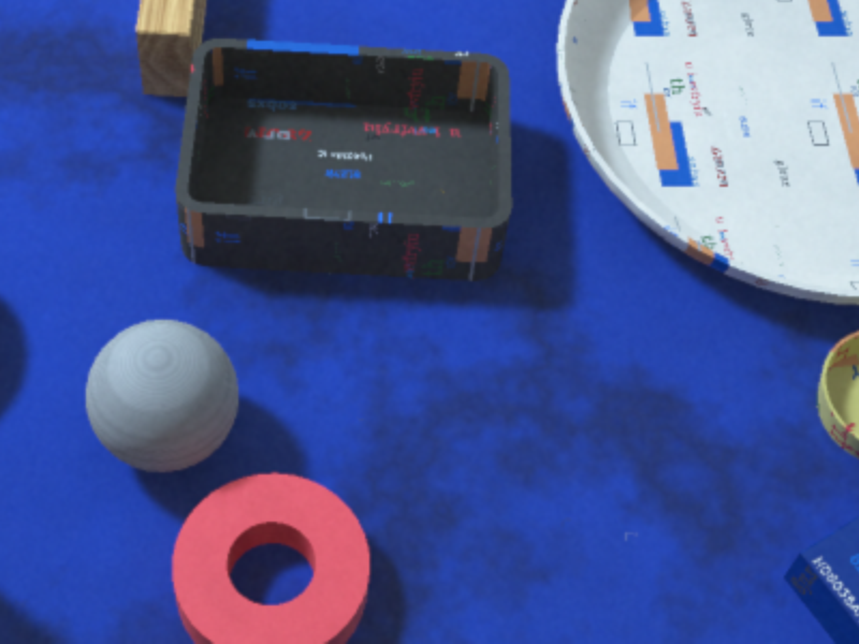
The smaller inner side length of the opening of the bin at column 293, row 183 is 8.3 centimeters.
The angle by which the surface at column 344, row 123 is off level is 0 deg.
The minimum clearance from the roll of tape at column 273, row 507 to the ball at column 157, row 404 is 1.3 centimeters.
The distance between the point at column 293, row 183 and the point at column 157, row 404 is 14.9 centimeters.
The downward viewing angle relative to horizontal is 58 deg.
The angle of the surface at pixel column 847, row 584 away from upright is 89 deg.
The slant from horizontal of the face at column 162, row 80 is 90 deg.
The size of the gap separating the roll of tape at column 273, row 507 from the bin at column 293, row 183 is 10.3 centimeters.
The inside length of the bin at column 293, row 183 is 12.6 centimeters.
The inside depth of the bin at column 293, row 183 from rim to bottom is 3.4 centimeters.
